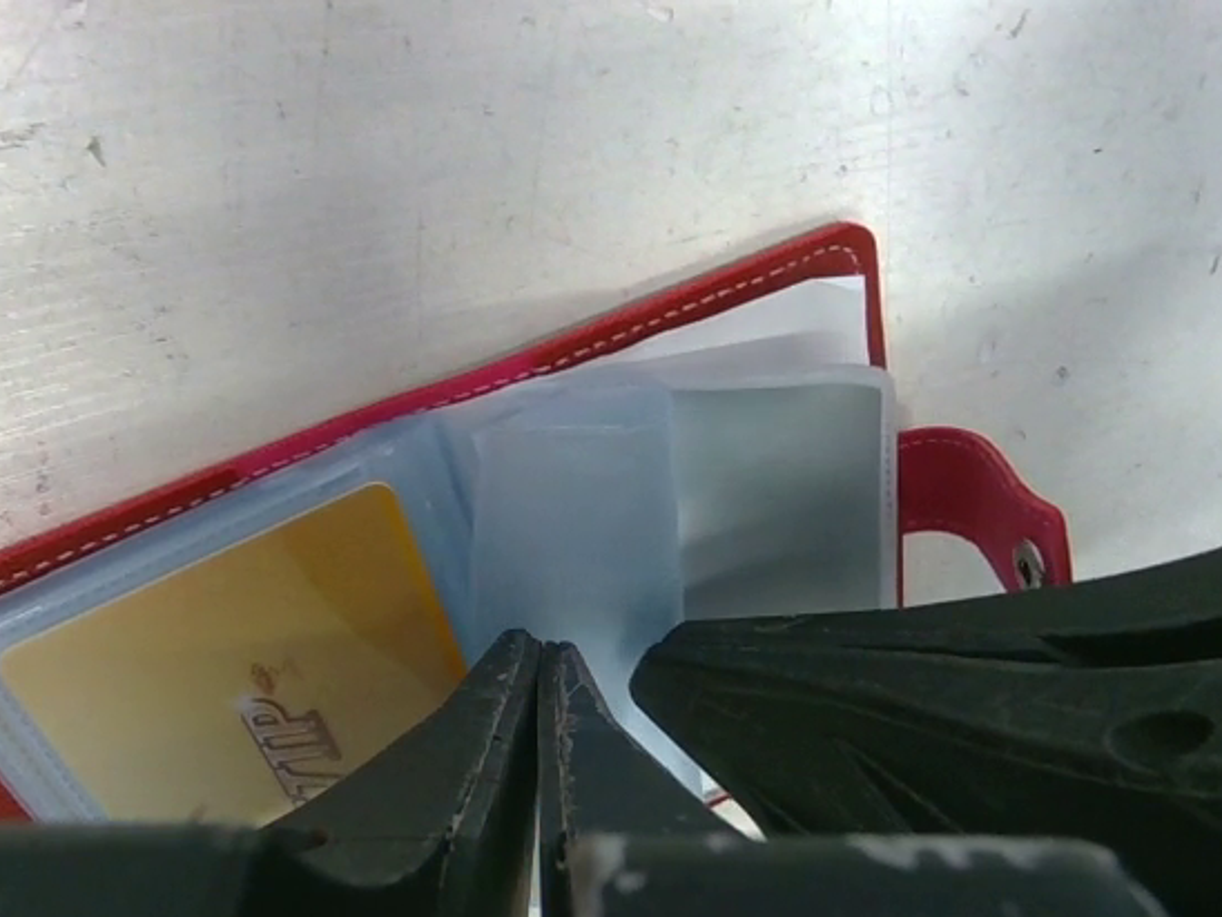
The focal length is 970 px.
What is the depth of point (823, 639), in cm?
14.1
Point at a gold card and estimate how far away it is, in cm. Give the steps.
Pixel: (219, 690)
Endpoints: (67, 766), (438, 597)
Span in pixels = √((438 − 67)² + (766 − 597)²) = 408 px
Actual span ≈ 5.5 cm
Distance = focal length × actual span / span in pixels = 970 × 5.5 / 408 = 13.1 cm
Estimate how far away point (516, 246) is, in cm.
13.4
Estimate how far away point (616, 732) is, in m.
0.102
